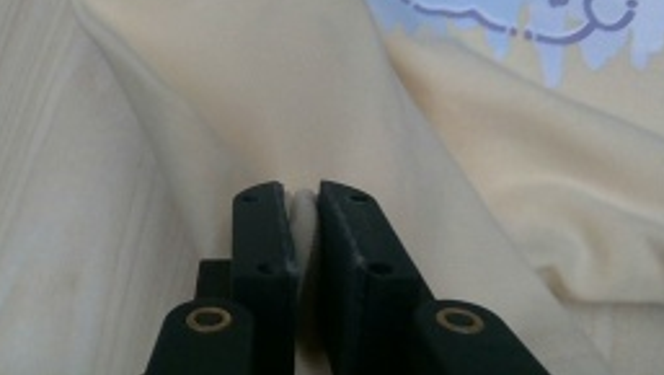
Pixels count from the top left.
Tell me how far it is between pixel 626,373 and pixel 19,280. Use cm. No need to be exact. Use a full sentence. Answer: As the crow flies, pixel 626,373 to pixel 19,280 is 18 centimeters.
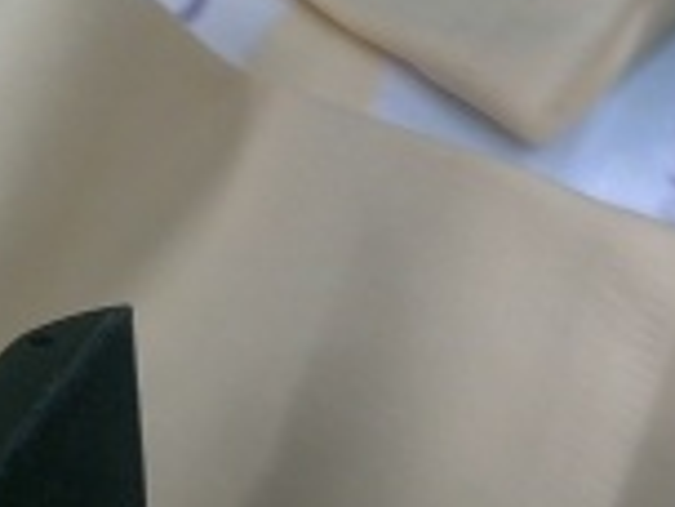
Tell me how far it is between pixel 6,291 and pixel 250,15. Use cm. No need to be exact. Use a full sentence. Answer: As the crow flies, pixel 6,291 to pixel 250,15 is 7 centimeters.
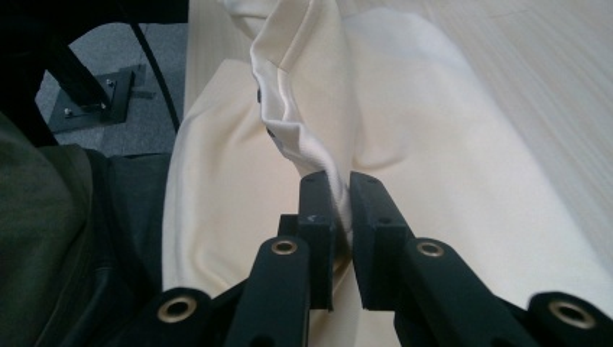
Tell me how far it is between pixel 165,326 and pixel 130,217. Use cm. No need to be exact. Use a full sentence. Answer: As the crow flies, pixel 165,326 to pixel 130,217 is 36 centimeters.
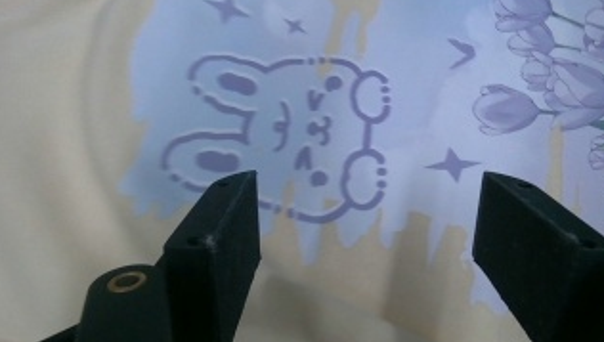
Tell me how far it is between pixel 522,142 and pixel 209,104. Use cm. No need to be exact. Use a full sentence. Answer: As the crow flies, pixel 522,142 to pixel 209,104 is 11 centimeters.
